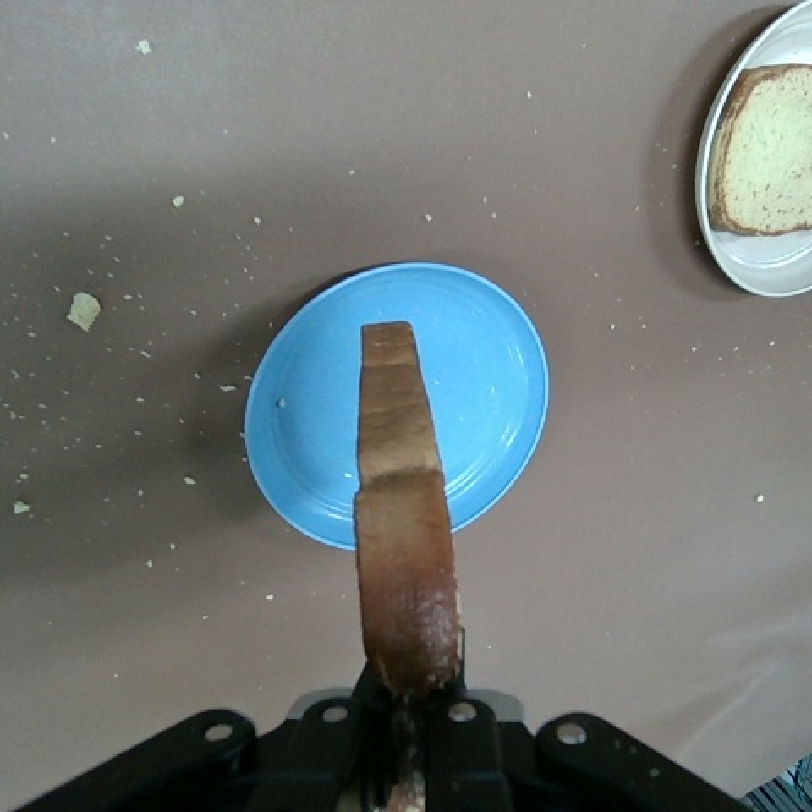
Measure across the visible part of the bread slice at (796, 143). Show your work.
Real size ≈ 10.9 cm
Edges: (796, 65), (796, 230)
Apparent size = 230 - 65 = 165 px
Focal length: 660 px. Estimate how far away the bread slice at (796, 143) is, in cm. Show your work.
Depth = focal length × real size / apparent size = 660 × 10.9 / 165 = 43.6 cm
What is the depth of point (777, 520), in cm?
64.9
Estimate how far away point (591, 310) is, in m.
0.46
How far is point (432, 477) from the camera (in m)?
0.12
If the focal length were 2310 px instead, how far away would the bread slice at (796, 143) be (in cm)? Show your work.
Depth = focal length × real size / apparent size = 2310 × 10.9 / 165 = 152.6 cm
